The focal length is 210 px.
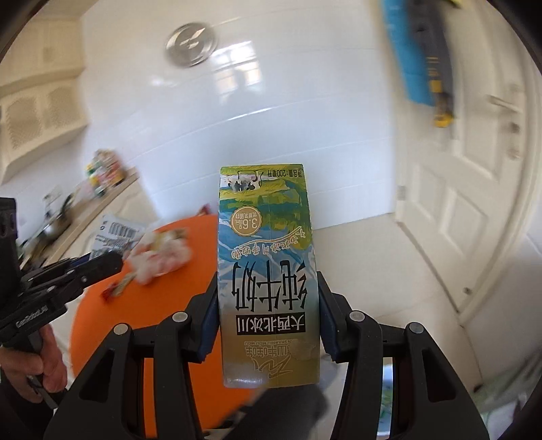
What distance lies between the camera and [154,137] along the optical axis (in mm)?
1132

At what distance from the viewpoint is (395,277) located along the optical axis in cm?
100.5

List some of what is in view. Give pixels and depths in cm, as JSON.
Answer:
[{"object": "upside-down milk carton", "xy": [267, 270], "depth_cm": 9.5}]

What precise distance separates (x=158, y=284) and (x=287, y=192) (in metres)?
0.40

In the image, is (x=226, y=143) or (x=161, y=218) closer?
(x=226, y=143)

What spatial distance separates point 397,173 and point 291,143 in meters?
0.76

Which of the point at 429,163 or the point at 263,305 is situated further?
the point at 429,163

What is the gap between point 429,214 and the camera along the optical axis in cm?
92.6

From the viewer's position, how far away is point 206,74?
3.075 ft

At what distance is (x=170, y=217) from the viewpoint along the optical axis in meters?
1.47

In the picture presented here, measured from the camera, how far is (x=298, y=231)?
100mm

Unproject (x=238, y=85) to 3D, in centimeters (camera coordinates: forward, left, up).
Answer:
(98.7, 15.4, 77.5)

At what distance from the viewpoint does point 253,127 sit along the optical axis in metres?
1.14

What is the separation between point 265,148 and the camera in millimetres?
1208

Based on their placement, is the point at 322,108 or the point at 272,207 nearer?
the point at 272,207

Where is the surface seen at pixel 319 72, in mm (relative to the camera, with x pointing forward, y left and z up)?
(934, -306, 855)

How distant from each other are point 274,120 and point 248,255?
1.18 metres

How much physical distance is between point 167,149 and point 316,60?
1065 mm
